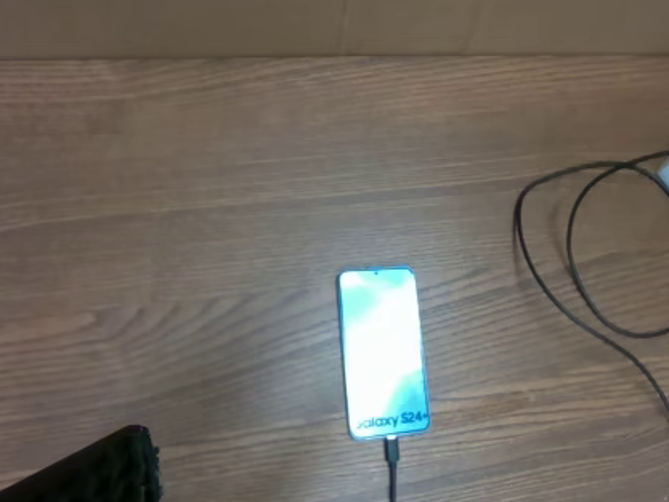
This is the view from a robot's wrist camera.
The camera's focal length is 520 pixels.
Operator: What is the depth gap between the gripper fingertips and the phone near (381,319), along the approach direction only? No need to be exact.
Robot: around 14 inches
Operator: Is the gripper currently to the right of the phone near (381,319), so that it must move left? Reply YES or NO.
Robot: YES
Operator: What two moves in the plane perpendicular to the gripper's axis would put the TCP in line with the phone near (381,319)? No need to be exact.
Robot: left: 1 inch, down: 8 inches
